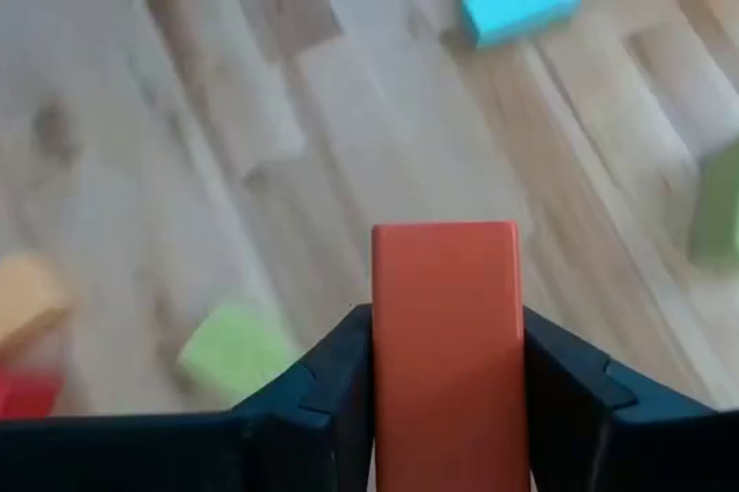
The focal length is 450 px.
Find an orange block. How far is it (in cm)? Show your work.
Position in the image: (448, 302)
Edges: (373, 360), (522, 356)
Apparent size = √((522 − 373)² + (360 − 356)²) = 149 px
Real size ≈ 2.8 cm
Distance = focal length × real size / apparent size = 450 × 2.8 / 149 = 8.5 cm
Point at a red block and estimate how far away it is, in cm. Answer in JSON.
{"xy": [2, 395], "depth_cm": 16.6}
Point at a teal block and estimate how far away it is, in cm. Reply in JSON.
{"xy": [500, 19], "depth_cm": 22.3}
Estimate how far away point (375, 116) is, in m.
0.225
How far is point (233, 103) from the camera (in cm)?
22.1
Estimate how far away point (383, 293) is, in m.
0.086
